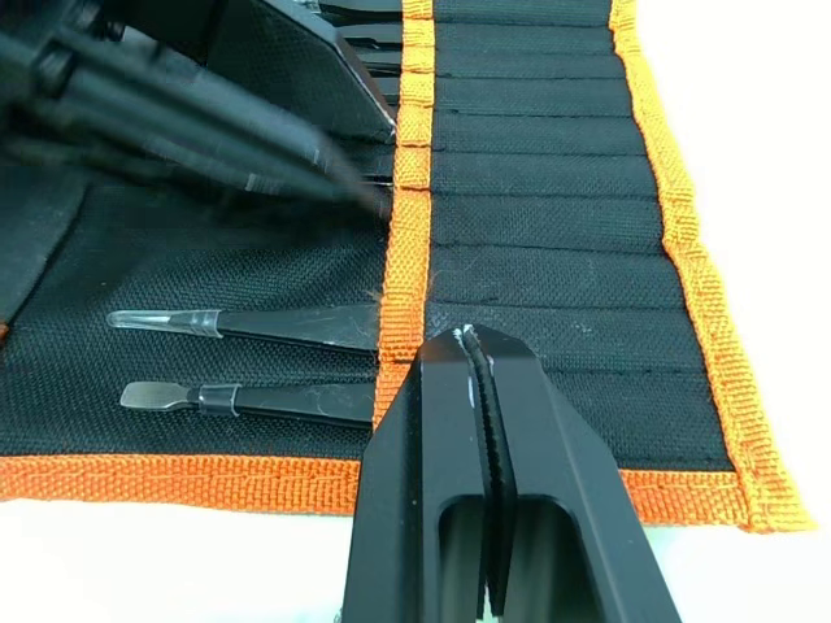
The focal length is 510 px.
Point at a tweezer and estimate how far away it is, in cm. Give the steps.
Position in the image: (347, 327)
Opposite edges: (116, 327), (377, 327)
Size in pixels = 377 − 116 = 261 px
Real size ≈ 6.1 cm
Distance from the camera = focal length × real size ÷ size in pixels = 510 × 6.1 ÷ 261 = 11.9 cm
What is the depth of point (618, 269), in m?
0.12
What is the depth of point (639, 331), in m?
0.11
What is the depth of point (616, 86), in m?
0.16
